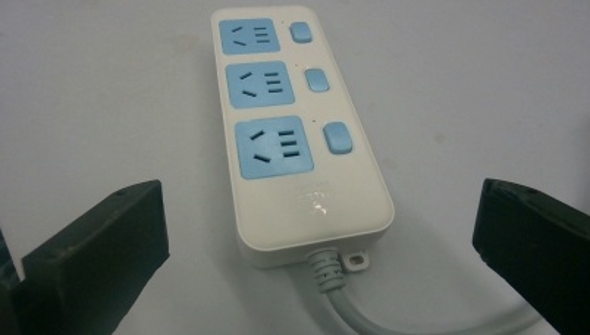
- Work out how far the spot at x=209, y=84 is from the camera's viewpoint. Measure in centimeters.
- About 21.0 cm
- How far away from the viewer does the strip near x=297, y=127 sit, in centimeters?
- About 16.0 cm
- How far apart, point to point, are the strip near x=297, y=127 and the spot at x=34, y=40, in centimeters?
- About 20.1 cm
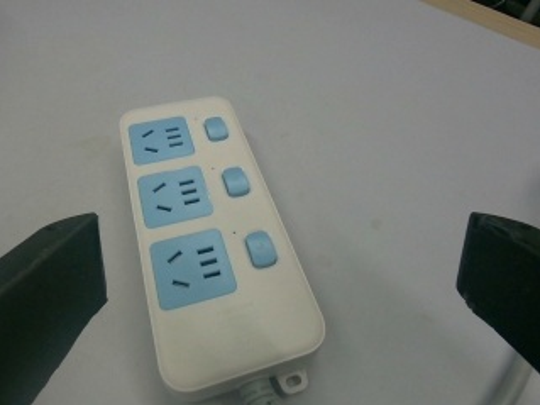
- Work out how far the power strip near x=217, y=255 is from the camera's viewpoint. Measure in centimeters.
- About 16.9 cm
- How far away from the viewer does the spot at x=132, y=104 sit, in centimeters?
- About 26.6 cm
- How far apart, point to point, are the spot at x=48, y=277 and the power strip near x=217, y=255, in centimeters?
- About 10.2 cm
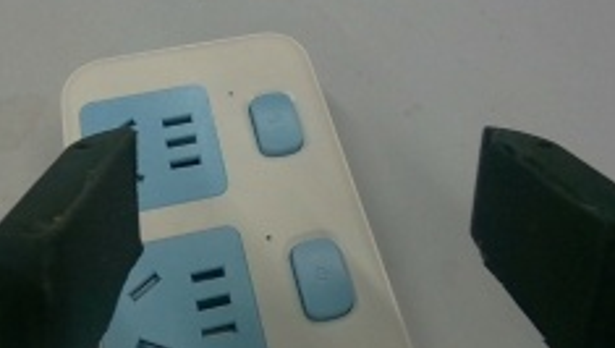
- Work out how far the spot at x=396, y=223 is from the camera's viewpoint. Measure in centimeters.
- About 17.2 cm
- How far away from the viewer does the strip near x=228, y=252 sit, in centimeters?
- About 13.2 cm
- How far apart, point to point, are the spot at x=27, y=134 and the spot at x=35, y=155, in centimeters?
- About 0.8 cm
